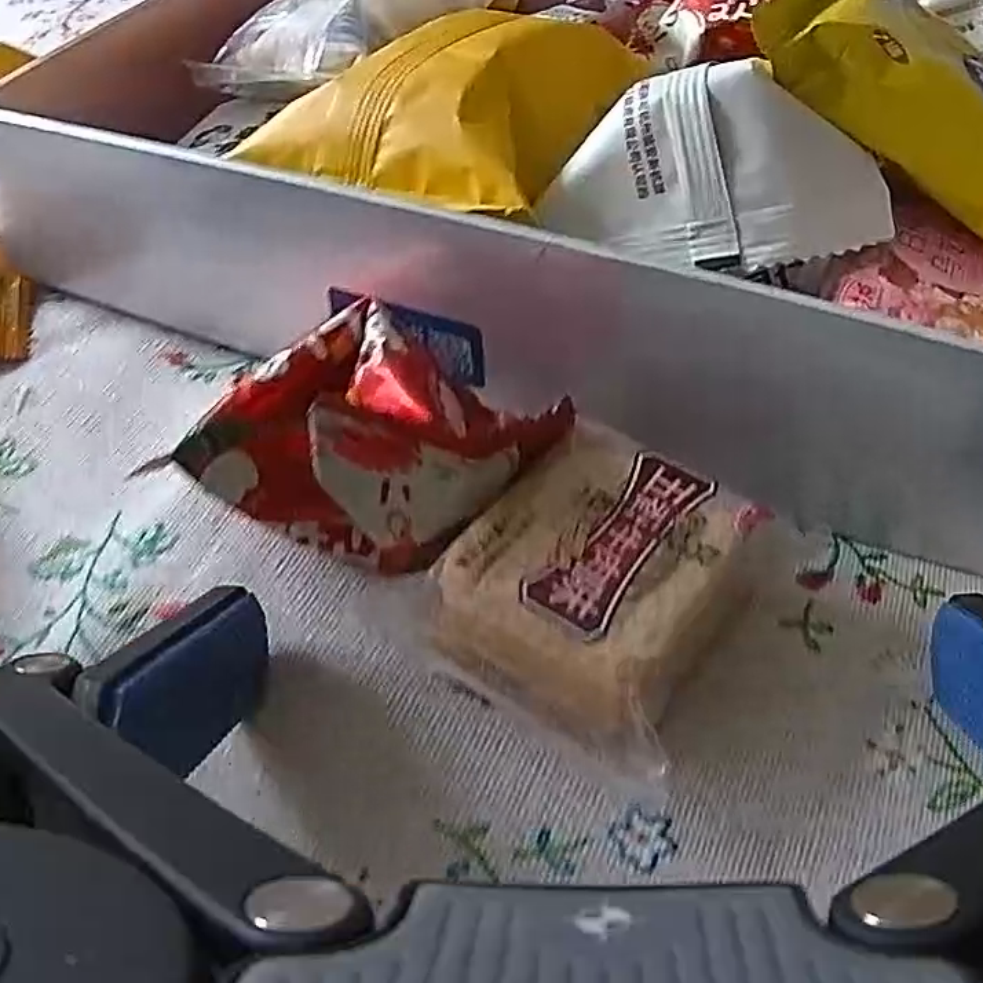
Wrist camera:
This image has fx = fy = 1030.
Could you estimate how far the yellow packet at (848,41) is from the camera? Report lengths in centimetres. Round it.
About 18 cm.
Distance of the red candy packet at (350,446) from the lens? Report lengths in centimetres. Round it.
It's 14 cm away.
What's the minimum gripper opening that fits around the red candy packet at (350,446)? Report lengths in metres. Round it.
roughly 0.04 m
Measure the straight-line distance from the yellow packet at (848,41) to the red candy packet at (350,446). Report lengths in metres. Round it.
Roughly 0.12 m in a straight line.
